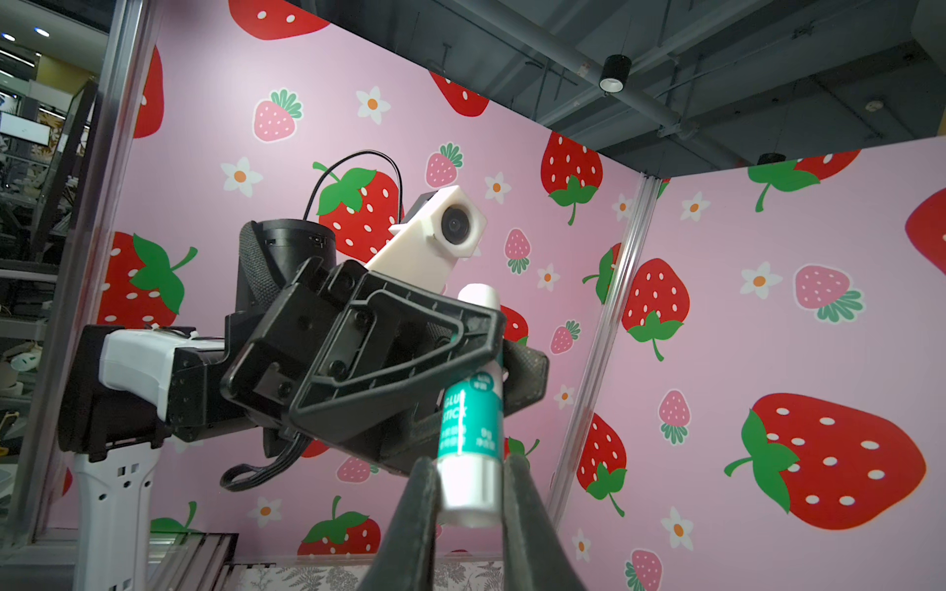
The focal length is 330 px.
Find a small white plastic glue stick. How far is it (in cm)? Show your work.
Location: (471, 427)
Endpoints: (439, 441), (503, 441)
Size in the image = 503 - 439 = 64 px
Real size: about 1.8 cm
Distance = focal length * real size / size in the image = 330 * 1.8 / 64 = 9.3 cm
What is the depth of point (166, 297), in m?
0.548
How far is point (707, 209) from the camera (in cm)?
67.5
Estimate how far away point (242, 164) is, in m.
0.557
